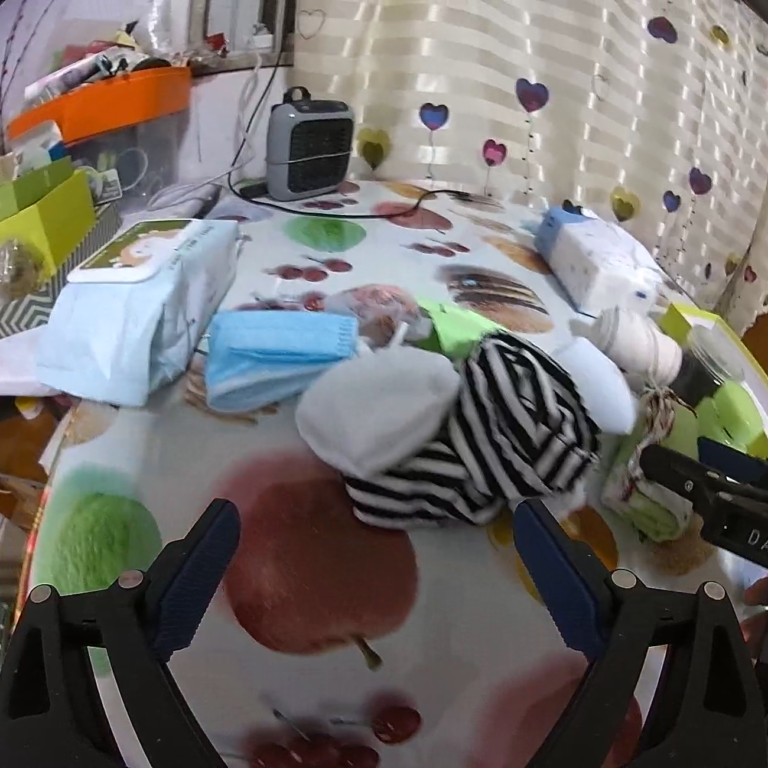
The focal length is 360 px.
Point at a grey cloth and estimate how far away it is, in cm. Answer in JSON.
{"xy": [376, 408], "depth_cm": 14.2}
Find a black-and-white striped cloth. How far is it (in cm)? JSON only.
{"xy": [498, 438], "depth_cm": 13.8}
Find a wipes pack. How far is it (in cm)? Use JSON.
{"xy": [139, 300], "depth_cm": 14.7}
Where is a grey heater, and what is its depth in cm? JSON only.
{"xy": [309, 148], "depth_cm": 34.3}
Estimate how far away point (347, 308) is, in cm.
20.4
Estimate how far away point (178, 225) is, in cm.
19.3
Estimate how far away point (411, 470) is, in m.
0.145
